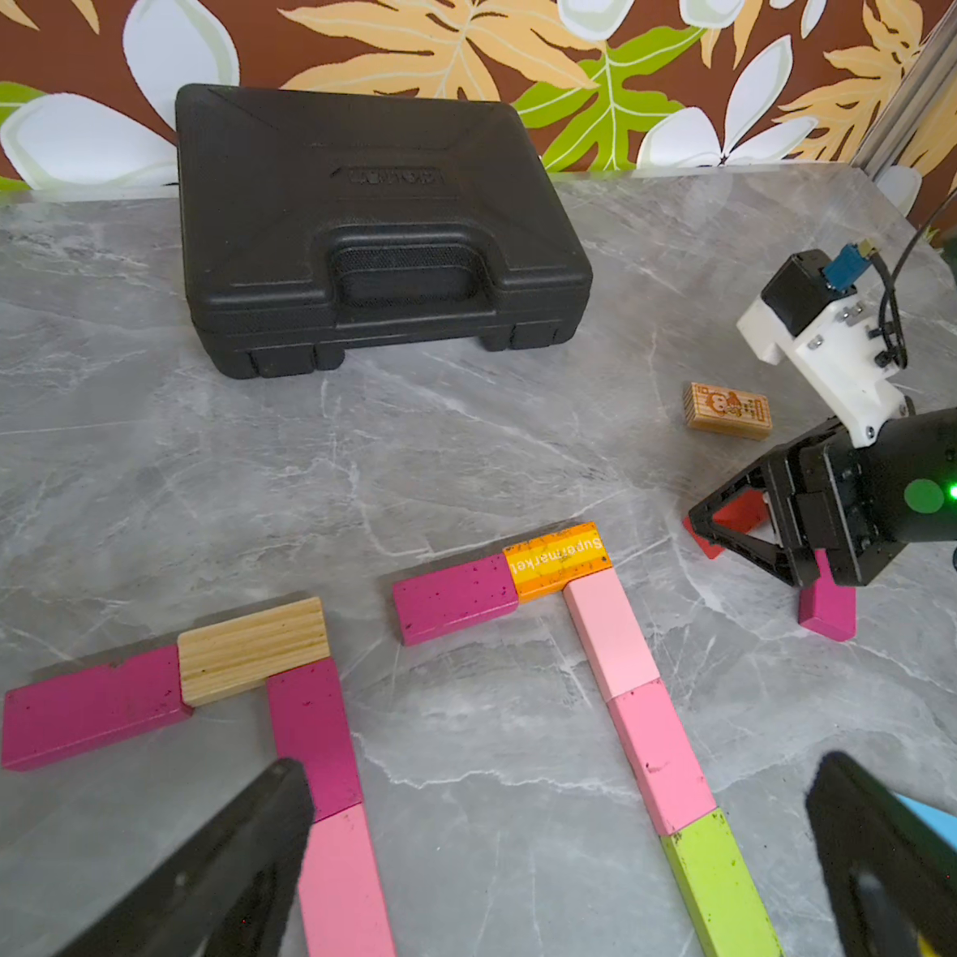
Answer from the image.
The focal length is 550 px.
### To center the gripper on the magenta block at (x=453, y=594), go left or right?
left

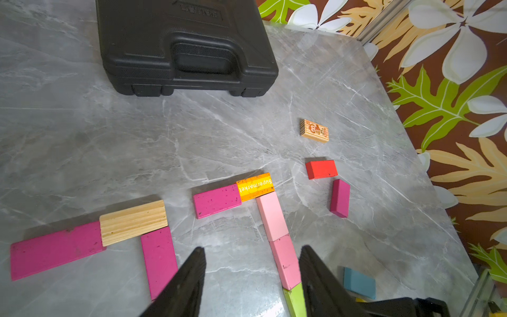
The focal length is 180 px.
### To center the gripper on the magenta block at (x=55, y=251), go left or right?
left

